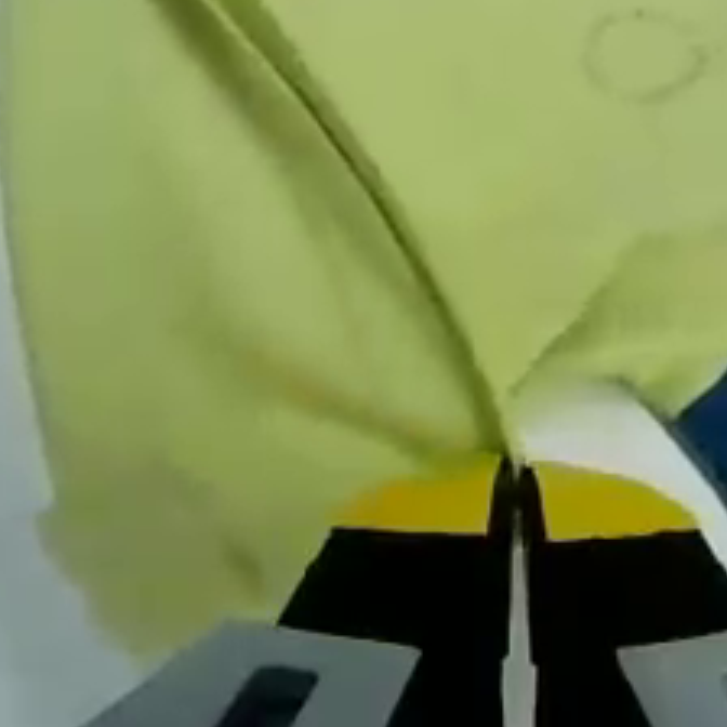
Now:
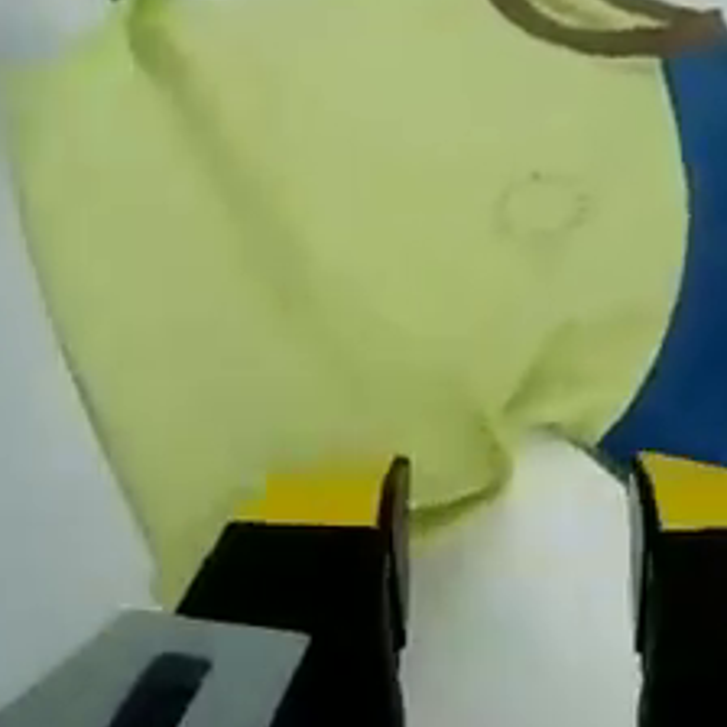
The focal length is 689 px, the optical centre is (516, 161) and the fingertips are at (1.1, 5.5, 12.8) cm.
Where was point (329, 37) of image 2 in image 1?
out of view
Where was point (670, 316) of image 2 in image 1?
out of view
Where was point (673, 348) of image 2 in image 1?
out of view
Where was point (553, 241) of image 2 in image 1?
[656, 101]
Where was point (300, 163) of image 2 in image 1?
out of view
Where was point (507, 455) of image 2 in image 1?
[539, 410]
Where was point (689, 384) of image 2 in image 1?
out of view
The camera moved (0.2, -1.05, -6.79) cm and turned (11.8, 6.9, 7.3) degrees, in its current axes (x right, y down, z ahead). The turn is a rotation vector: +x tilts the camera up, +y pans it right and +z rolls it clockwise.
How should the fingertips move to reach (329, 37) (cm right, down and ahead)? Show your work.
In image 1: out of view, so can't triangulate
Estimated depth ≈ 33.1 cm
Right of the camera ≈ -9.3 cm
Down from the camera ≈ -6.2 cm
Offset = (right, down, depth) − fingertips = (-9.3, -6.2, 33.1) − (1.1, 5.5, 12.8) = (-10.4, -11.7, 20.3) cm
Would the fingertips close on that exact spot? no
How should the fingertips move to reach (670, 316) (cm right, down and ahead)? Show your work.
In image 1: out of view, so can't triangulate
Estimated depth ≈ 21.9 cm
Right of the camera ≈ 5.1 cm
Down from the camera ≈ 5.1 cm
Offset = (right, down, depth) − fingertips = (5.1, 5.1, 21.9) − (1.1, 5.5, 12.8) = (4.0, -0.4, 9.1) cm
Would the fingertips close on that exact spot? no
